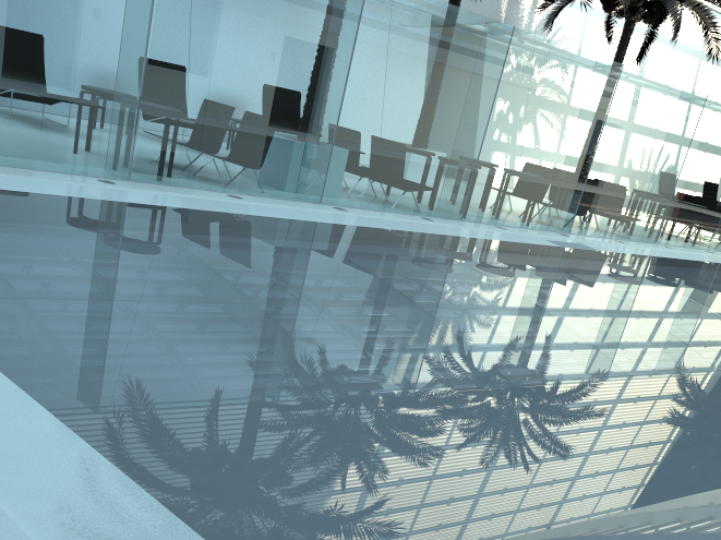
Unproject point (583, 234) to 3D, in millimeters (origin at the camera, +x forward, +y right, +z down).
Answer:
(17047, 3775, -554)

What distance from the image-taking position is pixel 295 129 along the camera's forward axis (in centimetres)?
1216

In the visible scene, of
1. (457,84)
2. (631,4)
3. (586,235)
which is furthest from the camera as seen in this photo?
(631,4)

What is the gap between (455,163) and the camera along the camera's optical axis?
47.0 feet

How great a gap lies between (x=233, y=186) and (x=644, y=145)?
28.2 ft

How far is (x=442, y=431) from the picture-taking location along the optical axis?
191 inches

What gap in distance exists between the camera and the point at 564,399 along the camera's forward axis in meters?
6.07

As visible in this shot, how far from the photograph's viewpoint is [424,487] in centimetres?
404

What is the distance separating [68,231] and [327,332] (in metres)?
2.51

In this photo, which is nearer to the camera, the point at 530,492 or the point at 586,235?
the point at 530,492

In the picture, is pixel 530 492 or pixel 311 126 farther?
pixel 311 126

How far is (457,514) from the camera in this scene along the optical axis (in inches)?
151

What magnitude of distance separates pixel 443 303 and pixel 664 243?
11.9m

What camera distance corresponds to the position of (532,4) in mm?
25063

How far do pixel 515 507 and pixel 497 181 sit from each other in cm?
1134

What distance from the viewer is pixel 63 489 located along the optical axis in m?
3.18

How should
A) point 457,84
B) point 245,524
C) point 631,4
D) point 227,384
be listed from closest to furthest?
point 245,524 → point 227,384 → point 457,84 → point 631,4

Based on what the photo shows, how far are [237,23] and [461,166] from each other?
441 cm

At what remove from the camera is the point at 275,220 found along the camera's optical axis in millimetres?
10744

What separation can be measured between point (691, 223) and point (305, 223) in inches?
427

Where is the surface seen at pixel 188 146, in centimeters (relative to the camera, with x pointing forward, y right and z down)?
(1117, -194, -134)

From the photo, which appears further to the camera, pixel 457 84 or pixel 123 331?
pixel 457 84

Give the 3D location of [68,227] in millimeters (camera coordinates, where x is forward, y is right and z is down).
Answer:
(7759, -2333, -339)
